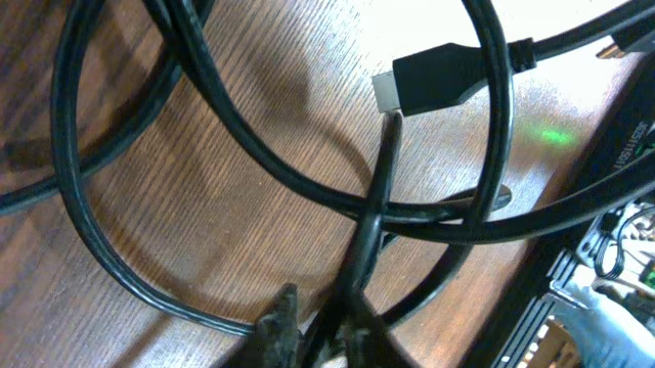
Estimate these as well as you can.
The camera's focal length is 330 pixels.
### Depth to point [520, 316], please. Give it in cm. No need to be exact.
The camera is 30cm from point [520, 316].

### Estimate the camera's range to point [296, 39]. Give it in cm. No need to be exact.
Depth: 13cm.

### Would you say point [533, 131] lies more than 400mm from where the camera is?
nope

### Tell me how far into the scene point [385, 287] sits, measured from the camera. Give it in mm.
Estimated at 207mm.

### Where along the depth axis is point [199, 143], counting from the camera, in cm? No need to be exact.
About 12cm.

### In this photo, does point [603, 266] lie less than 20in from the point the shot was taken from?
yep

